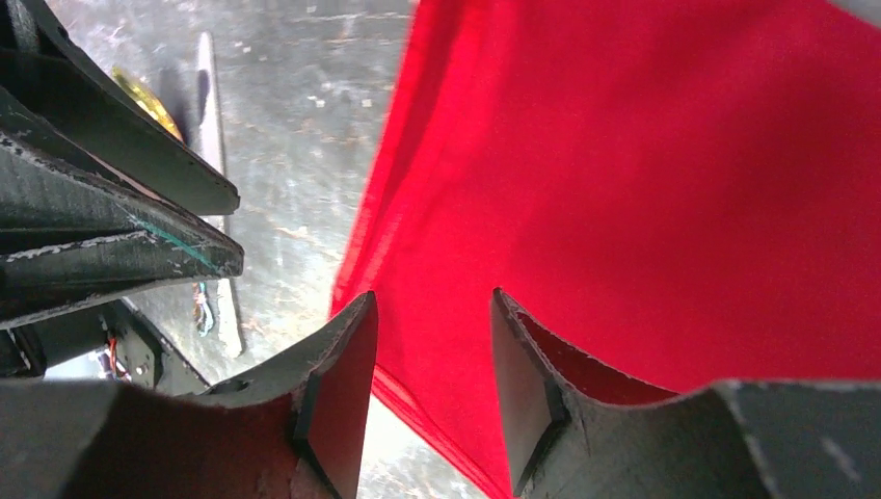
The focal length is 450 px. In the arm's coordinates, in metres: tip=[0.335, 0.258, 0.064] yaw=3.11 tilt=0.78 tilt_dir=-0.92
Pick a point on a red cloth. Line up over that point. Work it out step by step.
Red cloth: pixel (629, 166)
Where the gripper would land: (503, 256)
Error right in the image ≈ 0.047 m
Error up in the image ≈ 0.042 m
Image right, in the arm's axes = (cos(yaw), sin(yaw)) = (cos(3.11), sin(3.11)) = (-1.000, 0.032)
Image up, in the arm's axes = (-sin(yaw), cos(yaw)) = (-0.032, -1.000)
Move = error right * image right + error up * image up = 0.047 * (-1.000, 0.032) + 0.042 * (-0.032, -1.000) = (-0.048, -0.040) m
Goal = tip + move = (0.335, 0.258) + (-0.048, -0.040) = (0.287, 0.218) m
Distance to move = sqrt((-0.048)^2 + (-0.040)^2) = 0.062 m
Lined up to begin with (within 0.02 m)? 0.062 >= 0.02, so no
